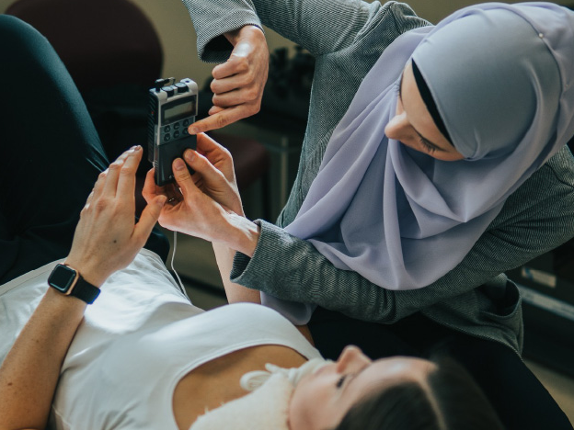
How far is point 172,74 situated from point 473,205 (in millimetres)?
1962

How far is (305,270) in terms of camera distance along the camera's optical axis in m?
1.19

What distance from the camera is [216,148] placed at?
1.18 m

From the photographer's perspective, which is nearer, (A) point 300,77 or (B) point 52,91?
(B) point 52,91

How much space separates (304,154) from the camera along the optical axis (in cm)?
140

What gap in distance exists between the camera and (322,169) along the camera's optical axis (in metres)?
1.30

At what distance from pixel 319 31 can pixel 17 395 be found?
0.77 m

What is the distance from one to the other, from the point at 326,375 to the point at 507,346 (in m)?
0.51

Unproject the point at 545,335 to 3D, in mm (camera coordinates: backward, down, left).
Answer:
(-2094, 331, -705)

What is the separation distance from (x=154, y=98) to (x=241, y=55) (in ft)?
0.64

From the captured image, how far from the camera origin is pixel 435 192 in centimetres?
112

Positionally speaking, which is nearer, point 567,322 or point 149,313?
point 149,313

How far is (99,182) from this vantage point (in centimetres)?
103

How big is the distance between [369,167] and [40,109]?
22.3 inches

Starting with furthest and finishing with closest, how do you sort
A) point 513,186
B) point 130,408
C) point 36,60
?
point 36,60 > point 513,186 > point 130,408

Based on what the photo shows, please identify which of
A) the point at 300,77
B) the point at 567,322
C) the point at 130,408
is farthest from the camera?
the point at 300,77

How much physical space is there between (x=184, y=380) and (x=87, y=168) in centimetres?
51

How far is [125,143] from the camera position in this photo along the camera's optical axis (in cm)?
201

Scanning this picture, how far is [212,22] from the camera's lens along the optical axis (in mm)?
1252

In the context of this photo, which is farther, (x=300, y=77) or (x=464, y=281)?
(x=300, y=77)

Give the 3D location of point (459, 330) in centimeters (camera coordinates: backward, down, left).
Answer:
(-129, 20, -29)

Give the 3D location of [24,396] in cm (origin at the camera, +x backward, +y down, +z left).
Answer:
(-96, 24, 34)

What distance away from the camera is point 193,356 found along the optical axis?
3.17 feet
